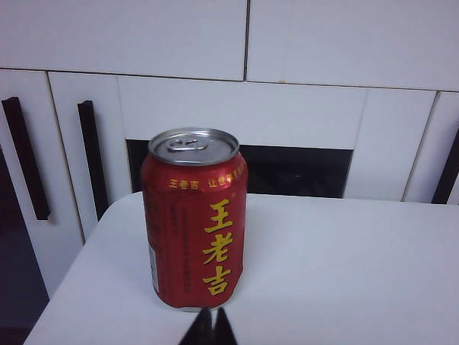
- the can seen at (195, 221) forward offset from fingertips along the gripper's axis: 91 mm
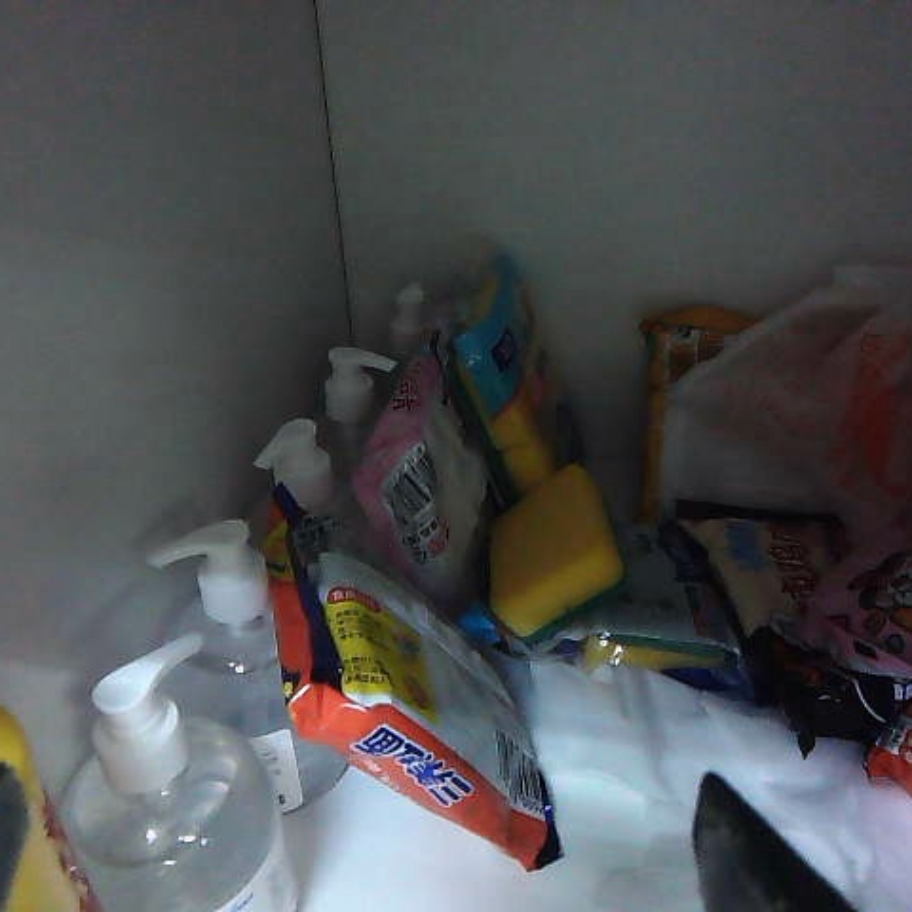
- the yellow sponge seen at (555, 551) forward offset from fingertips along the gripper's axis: 310 mm
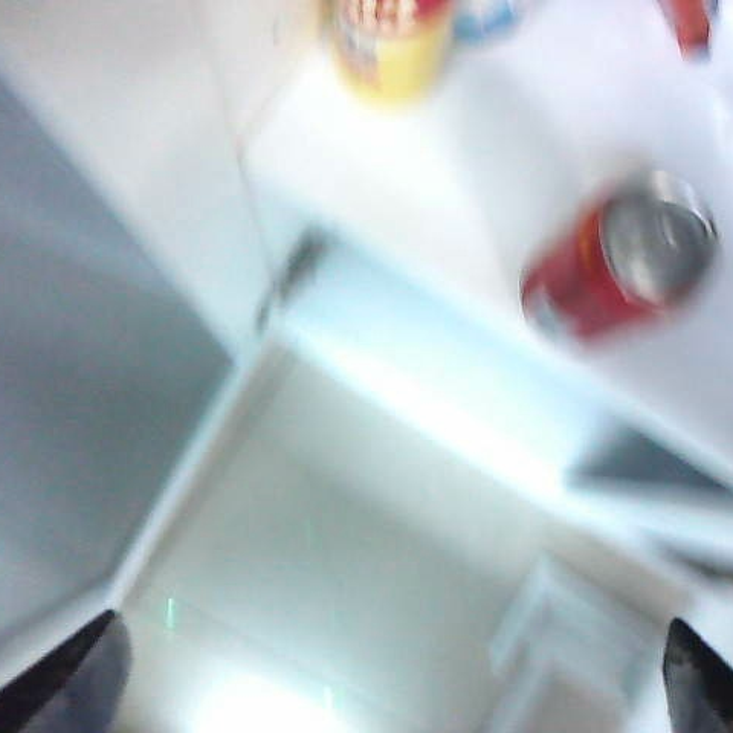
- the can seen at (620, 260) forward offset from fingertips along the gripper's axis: 219 mm
